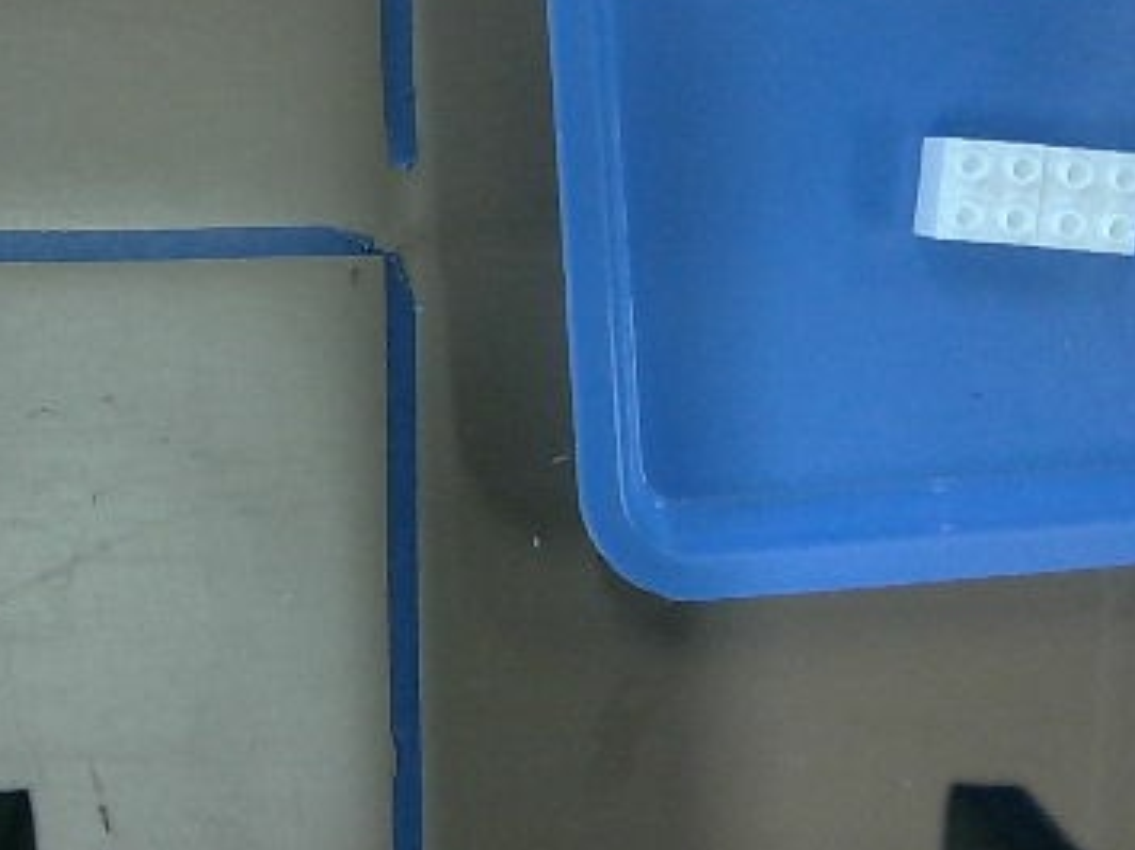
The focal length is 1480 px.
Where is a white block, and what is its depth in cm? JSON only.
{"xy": [989, 193], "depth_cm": 46.4}
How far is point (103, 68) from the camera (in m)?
0.476
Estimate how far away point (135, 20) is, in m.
0.474
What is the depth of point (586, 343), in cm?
45.6
